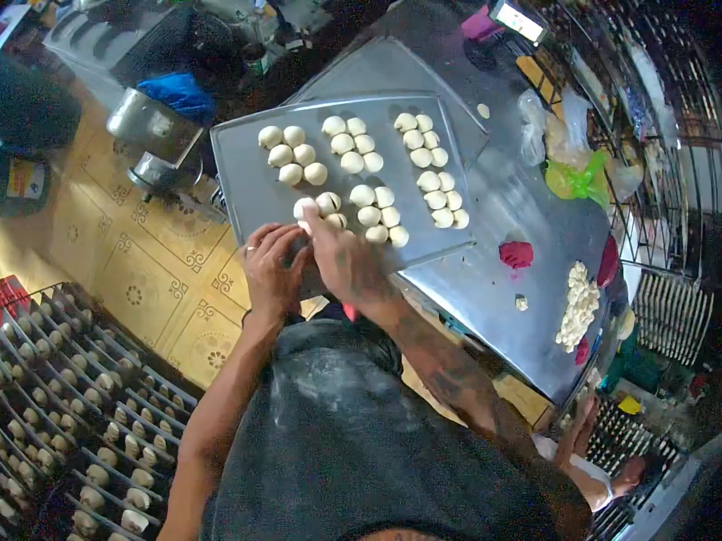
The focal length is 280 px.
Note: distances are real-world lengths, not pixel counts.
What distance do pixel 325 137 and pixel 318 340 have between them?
35.8cm

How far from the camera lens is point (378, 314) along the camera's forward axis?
38.6 cm

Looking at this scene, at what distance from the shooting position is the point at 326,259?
1.259ft

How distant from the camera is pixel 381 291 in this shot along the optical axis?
38.4 centimetres

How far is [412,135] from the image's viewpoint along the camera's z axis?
0.461 m

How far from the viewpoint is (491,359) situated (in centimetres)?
147.5

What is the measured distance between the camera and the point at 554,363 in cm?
88.9

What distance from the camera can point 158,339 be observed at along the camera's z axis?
114.2cm

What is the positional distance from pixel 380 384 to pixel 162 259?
126.3cm

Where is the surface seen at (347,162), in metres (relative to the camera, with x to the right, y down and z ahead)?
(-0.020, -0.180, 0.437)

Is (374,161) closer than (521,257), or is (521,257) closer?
(374,161)

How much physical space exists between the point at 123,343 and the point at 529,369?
1779 millimetres

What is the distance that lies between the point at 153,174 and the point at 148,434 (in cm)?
95.7

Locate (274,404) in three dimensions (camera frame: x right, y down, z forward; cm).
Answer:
(-10.2, 16.3, 29.6)

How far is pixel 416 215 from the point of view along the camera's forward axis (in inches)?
19.81

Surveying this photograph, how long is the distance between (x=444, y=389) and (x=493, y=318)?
0.442 meters

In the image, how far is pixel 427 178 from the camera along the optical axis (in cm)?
48.0

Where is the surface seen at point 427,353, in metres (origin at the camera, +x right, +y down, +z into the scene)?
(0.096, 0.118, 0.375)

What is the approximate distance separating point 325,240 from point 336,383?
19.7cm

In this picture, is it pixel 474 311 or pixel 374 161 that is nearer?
pixel 374 161
